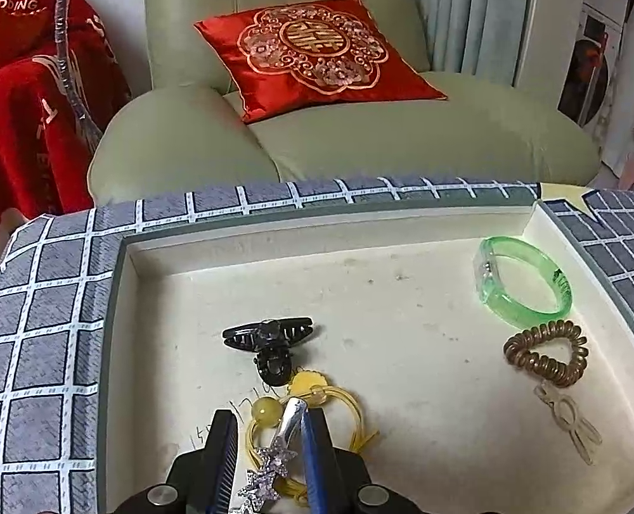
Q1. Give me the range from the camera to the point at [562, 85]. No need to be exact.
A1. It's roughly 105 cm from the lens.

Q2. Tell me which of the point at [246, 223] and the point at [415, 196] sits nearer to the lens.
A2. Should be the point at [246, 223].

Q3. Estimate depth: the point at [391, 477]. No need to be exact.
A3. 14 cm.

